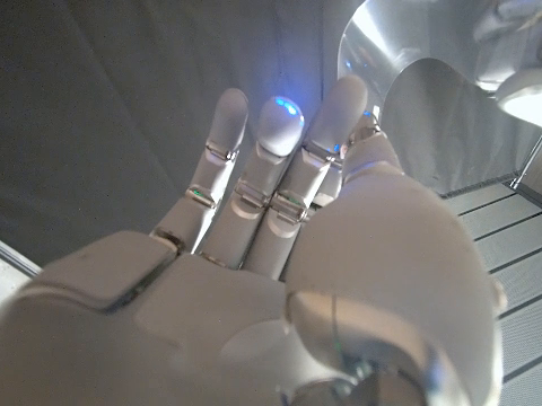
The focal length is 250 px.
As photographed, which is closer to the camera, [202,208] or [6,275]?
[202,208]

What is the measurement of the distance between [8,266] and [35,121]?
1.339ft

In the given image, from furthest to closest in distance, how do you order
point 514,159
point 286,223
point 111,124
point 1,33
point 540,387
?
point 540,387 > point 514,159 > point 111,124 > point 1,33 > point 286,223

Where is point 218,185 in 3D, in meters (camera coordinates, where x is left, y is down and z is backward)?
(0.026, -0.008, -0.125)

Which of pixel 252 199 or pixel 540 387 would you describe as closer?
pixel 252 199

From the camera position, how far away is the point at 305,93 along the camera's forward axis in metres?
0.525

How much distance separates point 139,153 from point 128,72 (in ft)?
0.466

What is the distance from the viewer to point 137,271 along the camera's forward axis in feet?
0.213

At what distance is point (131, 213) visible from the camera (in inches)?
23.70

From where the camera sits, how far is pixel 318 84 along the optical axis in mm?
523

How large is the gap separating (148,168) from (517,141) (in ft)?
3.655

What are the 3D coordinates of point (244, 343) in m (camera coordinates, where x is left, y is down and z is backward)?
(0.006, 0.030, -0.057)

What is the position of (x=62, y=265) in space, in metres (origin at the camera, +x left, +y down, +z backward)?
(0.049, 0.014, -0.061)

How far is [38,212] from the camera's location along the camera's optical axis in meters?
0.548

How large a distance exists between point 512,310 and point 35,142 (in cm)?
197.4

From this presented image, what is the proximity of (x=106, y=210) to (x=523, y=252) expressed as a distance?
7.014ft

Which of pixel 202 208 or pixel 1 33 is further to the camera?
pixel 1 33

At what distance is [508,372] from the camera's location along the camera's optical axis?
1.084 m

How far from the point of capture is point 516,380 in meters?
1.060

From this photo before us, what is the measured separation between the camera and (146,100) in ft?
1.514

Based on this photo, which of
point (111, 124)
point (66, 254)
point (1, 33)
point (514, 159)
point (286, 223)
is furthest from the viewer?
point (514, 159)

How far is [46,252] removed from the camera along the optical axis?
2.008ft

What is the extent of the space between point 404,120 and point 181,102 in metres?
0.535
